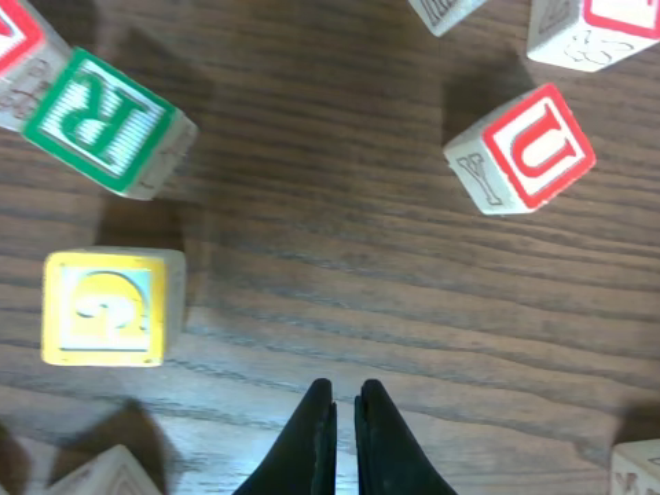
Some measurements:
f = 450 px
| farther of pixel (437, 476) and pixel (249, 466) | Pixel (249, 466) |
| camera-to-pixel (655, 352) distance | 17.9cm |
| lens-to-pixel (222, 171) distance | 15.2cm |
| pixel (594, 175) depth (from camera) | 17.1cm |
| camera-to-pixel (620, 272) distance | 17.4cm |
